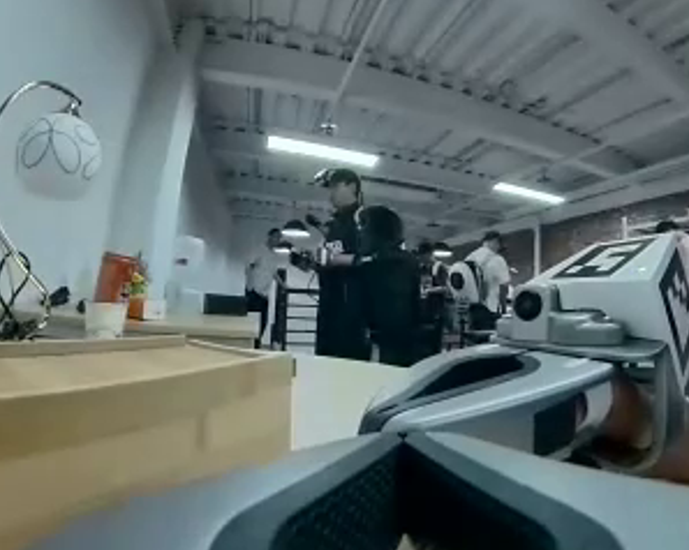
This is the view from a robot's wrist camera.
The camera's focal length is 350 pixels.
> Between the point at (114,38) and the point at (530,130), how much farther out is the latter?
1.88 m.
> How far is the point at (299,206) from me, looking through this camera?
5.17 m.
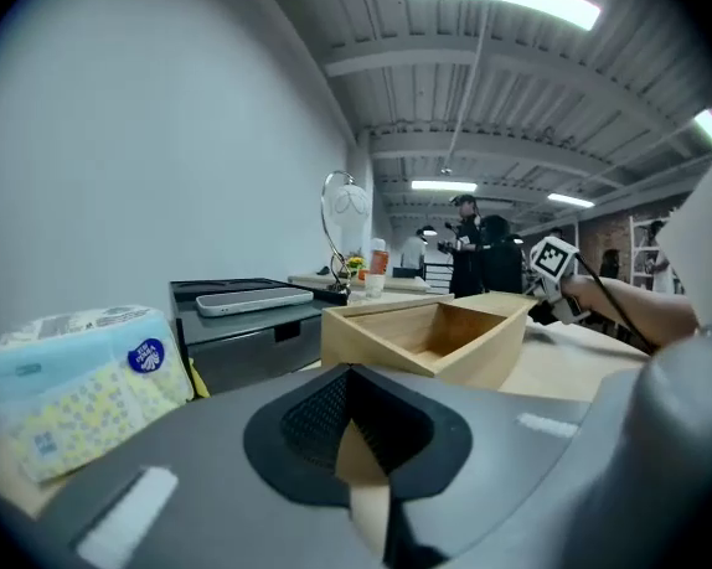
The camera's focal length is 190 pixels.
> Between the point at (174,265) and the point at (294,163), how much farther out is the latter?
0.70 m.
> How far is the point at (308,177) from me, looking through this camera?
1.49 m.
